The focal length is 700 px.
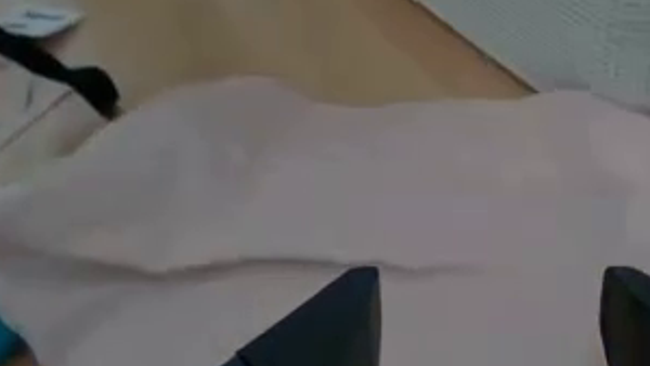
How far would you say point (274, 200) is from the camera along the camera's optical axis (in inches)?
11.26

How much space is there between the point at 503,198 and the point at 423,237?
0.036 meters

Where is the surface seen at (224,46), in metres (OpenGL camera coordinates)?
(-0.054, 0.075, -0.394)

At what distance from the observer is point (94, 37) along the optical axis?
42.3cm

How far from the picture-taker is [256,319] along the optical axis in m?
0.275

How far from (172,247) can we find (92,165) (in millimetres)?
43

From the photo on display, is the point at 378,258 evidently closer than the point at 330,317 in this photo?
No

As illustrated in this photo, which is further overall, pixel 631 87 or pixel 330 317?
pixel 631 87

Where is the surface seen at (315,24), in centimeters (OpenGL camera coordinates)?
(-0.4, 8.8, -39.1)

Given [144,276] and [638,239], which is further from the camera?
[144,276]

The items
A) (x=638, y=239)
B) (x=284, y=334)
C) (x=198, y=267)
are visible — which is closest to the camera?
(x=284, y=334)

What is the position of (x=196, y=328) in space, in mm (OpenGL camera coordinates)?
(-49, -56, -281)

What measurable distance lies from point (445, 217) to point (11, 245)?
163 millimetres

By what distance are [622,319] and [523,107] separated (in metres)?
0.213

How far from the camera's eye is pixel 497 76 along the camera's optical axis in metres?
0.336

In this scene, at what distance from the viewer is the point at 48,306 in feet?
0.955

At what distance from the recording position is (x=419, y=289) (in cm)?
26.5

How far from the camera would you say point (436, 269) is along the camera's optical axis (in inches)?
10.55

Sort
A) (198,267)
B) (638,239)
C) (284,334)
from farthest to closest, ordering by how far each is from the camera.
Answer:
(198,267) → (638,239) → (284,334)

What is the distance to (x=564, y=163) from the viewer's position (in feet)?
0.886

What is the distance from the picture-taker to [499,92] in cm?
32.9

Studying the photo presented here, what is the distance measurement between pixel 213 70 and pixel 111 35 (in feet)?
0.255

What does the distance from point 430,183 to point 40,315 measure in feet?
0.528
